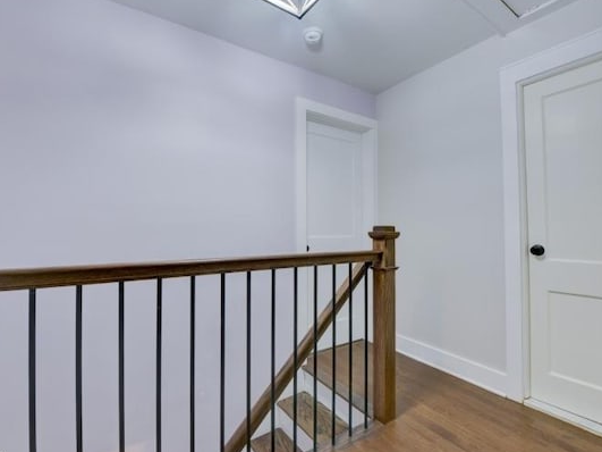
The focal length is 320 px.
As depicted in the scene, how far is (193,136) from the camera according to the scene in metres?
2.11

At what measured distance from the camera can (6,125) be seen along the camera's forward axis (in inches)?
64.2

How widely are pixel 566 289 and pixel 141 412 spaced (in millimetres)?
2574

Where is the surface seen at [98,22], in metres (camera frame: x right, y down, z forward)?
(-1.15, -1.15, 1.84)

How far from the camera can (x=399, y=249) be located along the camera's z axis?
9.02 ft

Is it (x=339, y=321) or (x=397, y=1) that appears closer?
(x=397, y=1)

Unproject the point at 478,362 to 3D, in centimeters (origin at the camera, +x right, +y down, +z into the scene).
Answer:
(119, 92, 213)

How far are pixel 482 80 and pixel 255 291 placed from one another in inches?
83.5

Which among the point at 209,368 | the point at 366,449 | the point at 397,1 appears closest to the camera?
the point at 366,449

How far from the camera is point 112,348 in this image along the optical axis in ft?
6.11

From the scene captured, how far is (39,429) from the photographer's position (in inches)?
66.0

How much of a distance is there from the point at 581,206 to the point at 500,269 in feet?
1.81

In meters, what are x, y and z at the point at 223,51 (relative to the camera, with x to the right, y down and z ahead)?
(-0.53, -1.20, 2.23)

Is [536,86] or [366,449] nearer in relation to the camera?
[366,449]

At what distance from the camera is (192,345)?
124cm

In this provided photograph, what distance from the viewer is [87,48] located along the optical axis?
71.5 inches

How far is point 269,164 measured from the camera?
2395mm

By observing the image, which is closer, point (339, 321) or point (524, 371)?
point (524, 371)

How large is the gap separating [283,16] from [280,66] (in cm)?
50

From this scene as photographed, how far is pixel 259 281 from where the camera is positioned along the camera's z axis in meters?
2.32

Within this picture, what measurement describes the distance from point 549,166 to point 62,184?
2.73 meters

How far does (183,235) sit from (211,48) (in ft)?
4.19

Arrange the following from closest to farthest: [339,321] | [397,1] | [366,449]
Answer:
1. [366,449]
2. [397,1]
3. [339,321]
